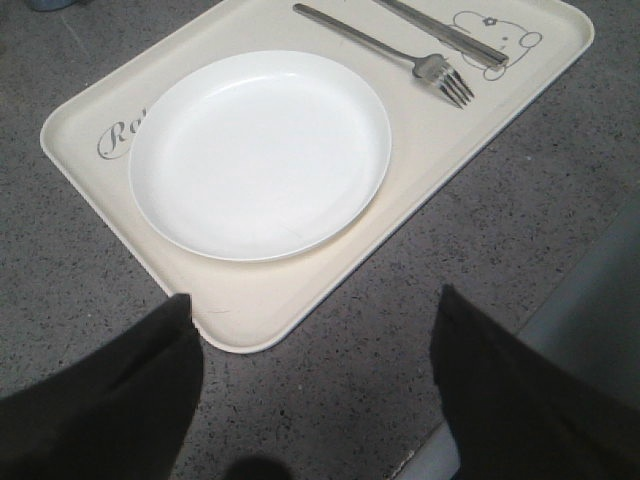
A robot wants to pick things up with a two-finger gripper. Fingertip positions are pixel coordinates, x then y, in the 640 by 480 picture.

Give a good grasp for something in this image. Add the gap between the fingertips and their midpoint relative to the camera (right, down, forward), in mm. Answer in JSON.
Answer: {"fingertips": [[190, 278], [206, 219]], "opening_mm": 44, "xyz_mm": [-81, 20, 324]}

